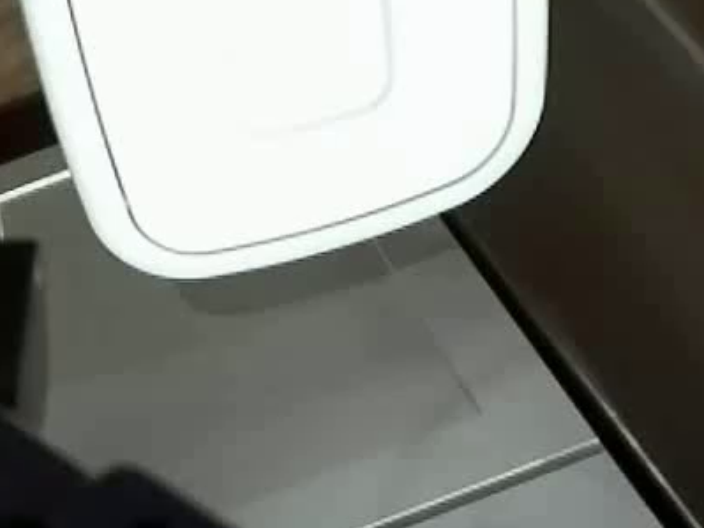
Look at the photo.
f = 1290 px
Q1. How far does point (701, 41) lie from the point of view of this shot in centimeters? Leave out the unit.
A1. 115.8

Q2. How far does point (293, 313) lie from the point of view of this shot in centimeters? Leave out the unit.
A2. 104.0

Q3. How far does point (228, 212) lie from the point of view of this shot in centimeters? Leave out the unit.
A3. 82.3

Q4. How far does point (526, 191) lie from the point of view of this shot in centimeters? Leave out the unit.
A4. 106.4

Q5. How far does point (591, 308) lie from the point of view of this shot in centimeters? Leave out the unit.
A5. 95.2

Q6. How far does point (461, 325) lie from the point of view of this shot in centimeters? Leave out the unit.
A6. 99.4

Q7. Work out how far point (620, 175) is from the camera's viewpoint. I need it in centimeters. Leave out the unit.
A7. 104.7

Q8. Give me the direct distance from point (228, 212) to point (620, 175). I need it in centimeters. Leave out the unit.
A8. 36.3

